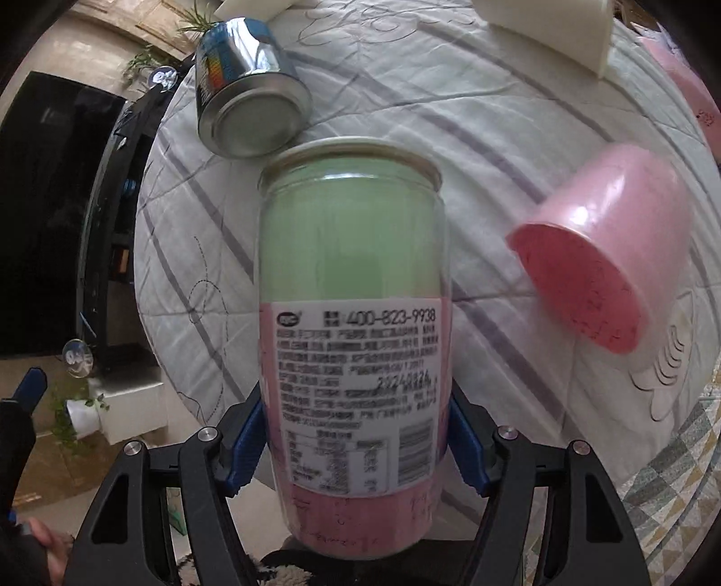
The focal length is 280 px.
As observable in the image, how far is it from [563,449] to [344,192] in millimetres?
108

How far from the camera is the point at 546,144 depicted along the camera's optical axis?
9.4cm

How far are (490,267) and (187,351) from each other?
199mm

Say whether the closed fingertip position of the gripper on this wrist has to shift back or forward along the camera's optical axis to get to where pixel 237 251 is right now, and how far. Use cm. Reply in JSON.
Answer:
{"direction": "forward", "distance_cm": 2.7}

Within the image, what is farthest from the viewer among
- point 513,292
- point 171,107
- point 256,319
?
point 171,107

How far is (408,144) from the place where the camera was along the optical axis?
0.119 m

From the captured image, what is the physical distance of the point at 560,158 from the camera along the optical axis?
0.092 metres

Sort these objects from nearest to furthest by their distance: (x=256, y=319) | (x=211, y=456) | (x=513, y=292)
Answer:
1. (x=211, y=456)
2. (x=513, y=292)
3. (x=256, y=319)

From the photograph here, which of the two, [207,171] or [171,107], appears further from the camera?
[171,107]

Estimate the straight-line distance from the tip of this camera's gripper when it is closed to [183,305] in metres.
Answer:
0.141

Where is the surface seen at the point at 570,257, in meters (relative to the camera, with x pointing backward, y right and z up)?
(-0.061, 0.061, 0.015)

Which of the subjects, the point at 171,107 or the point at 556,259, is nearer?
the point at 556,259

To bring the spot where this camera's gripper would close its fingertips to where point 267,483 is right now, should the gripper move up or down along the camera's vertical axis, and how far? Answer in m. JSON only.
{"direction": "down", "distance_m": 0.088}

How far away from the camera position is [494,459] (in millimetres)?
66

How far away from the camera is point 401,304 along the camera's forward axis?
71 mm

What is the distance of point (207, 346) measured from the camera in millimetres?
167

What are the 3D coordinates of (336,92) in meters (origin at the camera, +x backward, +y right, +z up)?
(-0.132, -0.012, 0.133)

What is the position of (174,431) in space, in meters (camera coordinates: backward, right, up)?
(-1.233, -1.036, -0.700)

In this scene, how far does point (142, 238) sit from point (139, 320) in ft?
5.041

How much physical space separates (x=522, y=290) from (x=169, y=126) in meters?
0.337

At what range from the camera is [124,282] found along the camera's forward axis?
3.484 ft

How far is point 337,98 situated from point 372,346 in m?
0.151

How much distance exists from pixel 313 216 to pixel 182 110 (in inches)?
10.67

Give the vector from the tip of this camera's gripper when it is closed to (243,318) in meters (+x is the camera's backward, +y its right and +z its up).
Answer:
(-0.026, -0.067, 0.031)

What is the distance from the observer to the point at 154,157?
20.2cm

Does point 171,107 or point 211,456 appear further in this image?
point 171,107

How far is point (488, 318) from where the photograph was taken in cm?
11.0
